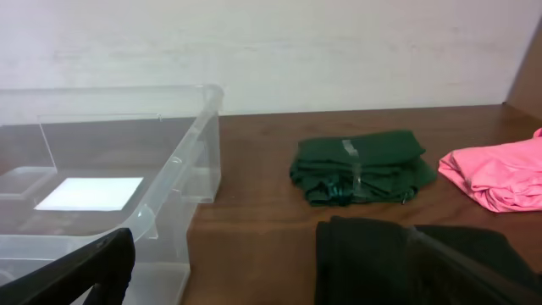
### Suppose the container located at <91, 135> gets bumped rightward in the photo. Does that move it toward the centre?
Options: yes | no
yes

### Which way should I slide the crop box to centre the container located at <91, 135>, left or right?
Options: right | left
left

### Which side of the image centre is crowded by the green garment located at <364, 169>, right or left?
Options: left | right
right

